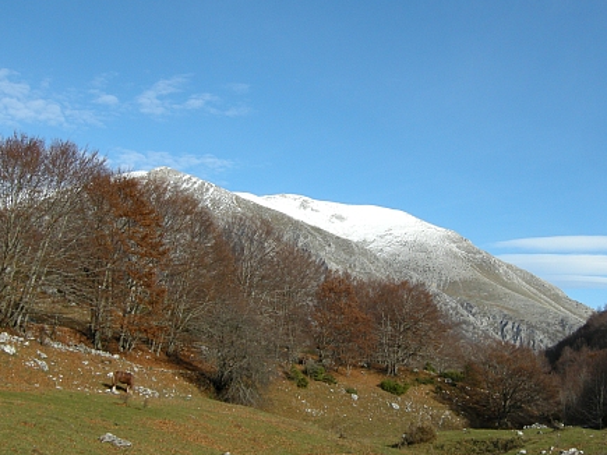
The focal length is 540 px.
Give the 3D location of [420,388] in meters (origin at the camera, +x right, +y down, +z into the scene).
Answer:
(15.04, 20.70, 67.48)

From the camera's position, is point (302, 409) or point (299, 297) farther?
point (299, 297)

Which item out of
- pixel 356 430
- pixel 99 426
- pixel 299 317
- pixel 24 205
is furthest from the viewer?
pixel 299 317

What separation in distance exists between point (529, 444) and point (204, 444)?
58.2 ft

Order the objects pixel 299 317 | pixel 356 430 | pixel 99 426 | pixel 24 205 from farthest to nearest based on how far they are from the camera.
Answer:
pixel 299 317 → pixel 356 430 → pixel 24 205 → pixel 99 426

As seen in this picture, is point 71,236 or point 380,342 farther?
point 380,342

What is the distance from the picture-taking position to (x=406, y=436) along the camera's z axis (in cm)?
3524

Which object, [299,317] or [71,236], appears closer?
[71,236]

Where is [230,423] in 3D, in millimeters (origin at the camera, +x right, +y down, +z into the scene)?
(-4219, 11469, 31192)

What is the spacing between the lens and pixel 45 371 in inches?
1242

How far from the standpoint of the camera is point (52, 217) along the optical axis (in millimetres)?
40912

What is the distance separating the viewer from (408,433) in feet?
116

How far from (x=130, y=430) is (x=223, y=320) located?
1983cm

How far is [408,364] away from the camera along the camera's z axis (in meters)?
78.4

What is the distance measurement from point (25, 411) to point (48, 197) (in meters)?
22.3

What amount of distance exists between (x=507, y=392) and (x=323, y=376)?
70.7 feet

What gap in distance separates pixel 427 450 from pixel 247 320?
59.3 ft

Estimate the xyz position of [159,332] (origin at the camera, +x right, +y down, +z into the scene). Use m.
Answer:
(-12.99, 9.60, 49.04)

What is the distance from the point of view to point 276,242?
7072 cm

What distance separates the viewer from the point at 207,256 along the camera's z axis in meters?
54.0

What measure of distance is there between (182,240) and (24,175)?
1722cm

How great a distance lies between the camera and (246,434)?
29.6m

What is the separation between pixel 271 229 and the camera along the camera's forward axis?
71.1 m
